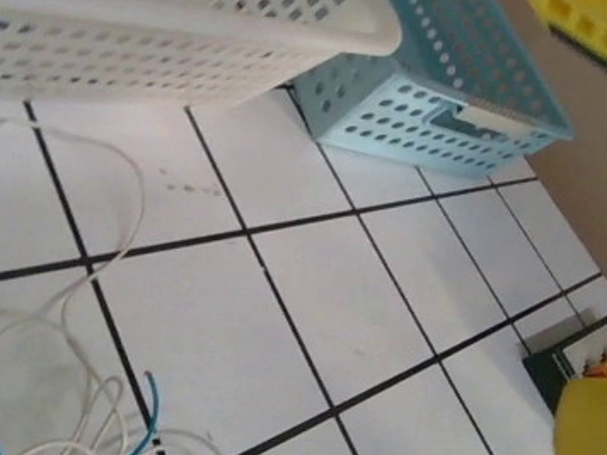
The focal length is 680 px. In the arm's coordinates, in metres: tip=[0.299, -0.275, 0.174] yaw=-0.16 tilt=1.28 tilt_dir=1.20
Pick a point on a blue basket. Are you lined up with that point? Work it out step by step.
Blue basket: at (459, 103)
Spot straight below the gripper: below the picture
Error right in the picture ≈ 0.222 m
Error up in the picture ≈ 0.272 m
Picture right, in the arm's axes = (cos(yaw), sin(yaw)) = (cos(-0.16), sin(-0.16)) = (0.987, -0.159)
Picture up, in the arm's axes = (-sin(yaw), cos(yaw)) = (0.159, 0.987)
Move = error right * picture right + error up * picture up = 0.222 * (0.987, -0.159) + 0.272 * (0.159, 0.987) = (0.262, 0.233) m
New position = tip + move = (0.299, -0.275) + (0.262, 0.233) = (0.561, -0.042) m
Length of the move = sqrt(0.262^2 + 0.233^2) = 0.351 m
Lined up (within 0.02 m)? 0.351 >= 0.02, so no
